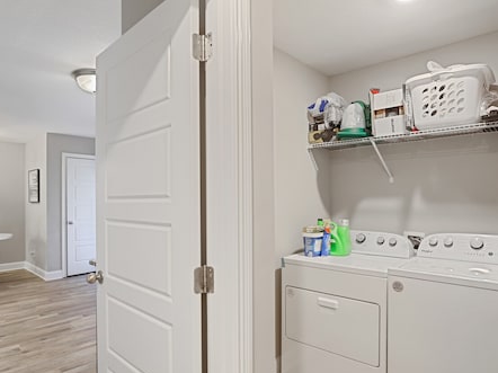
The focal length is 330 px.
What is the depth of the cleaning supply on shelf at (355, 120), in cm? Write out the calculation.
Opposite edges: (354, 101), (353, 138)
Real size ≈ 26.3 cm
Size in the image = √((354 - 353)² + (138 - 101)²) = 37 px
Distance = focal length · real size / size in the image = 330 · 26.3 / 37 = 234.6 cm
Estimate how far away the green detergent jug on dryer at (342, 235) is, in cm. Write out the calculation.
Opposite edges: (342, 219), (341, 256)
Real size ≈ 26.4 cm
Size in the image = √((342 - 341)² + (256 - 219)²) = 37 px
Distance = focal length · real size / size in the image = 330 · 26.4 / 37 = 235.5 cm
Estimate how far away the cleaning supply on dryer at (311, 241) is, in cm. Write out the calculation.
Opposite edges: (313, 226), (313, 256)
Real size ≈ 21.3 cm
Size in the image = 256 - 226 = 30 px
Distance = focal length · real size / size in the image = 330 · 21.3 / 30 = 234.3 cm
